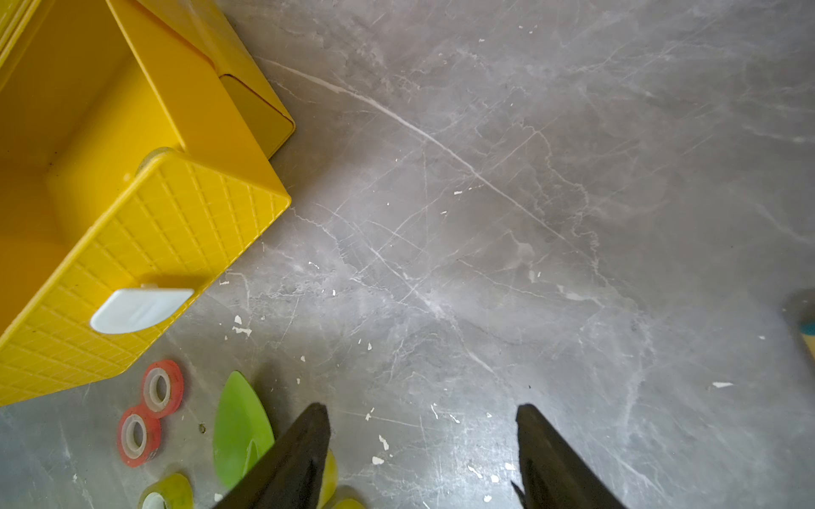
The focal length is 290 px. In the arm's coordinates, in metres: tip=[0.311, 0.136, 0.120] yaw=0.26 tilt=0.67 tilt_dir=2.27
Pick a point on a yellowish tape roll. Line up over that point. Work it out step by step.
Yellowish tape roll: pixel (168, 493)
Going straight down, the gripper lands at: (469, 354)
Error right in the picture ≈ -0.275 m
Error up in the picture ≈ -0.130 m
Picture right, in the arm's axes = (cos(yaw), sin(yaw)) = (cos(0.26), sin(0.26)) = (0.966, 0.257)
Picture up, in the arm's axes = (-sin(yaw), cos(yaw)) = (-0.257, 0.966)
Move = error right × picture right + error up × picture up = -0.275 × (0.966, 0.257) + (-0.130) × (-0.257, 0.966) = (-0.232, -0.196) m
Goal = tip + move = (0.311, 0.136) + (-0.232, -0.196) = (0.079, -0.060) m
Distance to move = √((-0.232)² + (-0.196)²) = 0.304 m
Lined up to begin with (within 0.02 m)? 0.304 ≥ 0.02, so no
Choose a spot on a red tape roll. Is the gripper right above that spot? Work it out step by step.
Red tape roll: pixel (162, 372)
Going straight down, the gripper lands at: (469, 354)
Error right in the picture ≈ -0.309 m
Error up in the picture ≈ -0.035 m
Picture right, in the arm's axes = (cos(yaw), sin(yaw)) = (cos(0.26), sin(0.26)) = (0.966, 0.257)
Picture up, in the arm's axes = (-sin(yaw), cos(yaw)) = (-0.257, 0.966)
Move = error right × picture right + error up × picture up = -0.309 × (0.966, 0.257) + (-0.035) × (-0.257, 0.966) = (-0.289, -0.113) m
Goal = tip + move = (0.311, 0.136) + (-0.289, -0.113) = (0.022, 0.023) m
Distance to move = √((-0.289)² + (-0.113)²) = 0.310 m
Lined up (within 0.02 m)? 0.310 ≥ 0.02, so no
